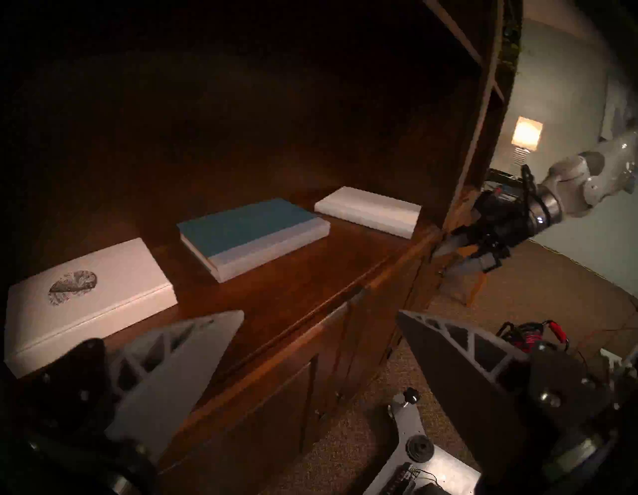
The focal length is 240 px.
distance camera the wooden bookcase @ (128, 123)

0.291 meters.

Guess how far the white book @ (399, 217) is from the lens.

0.574 meters.

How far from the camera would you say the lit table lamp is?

1.998 meters.

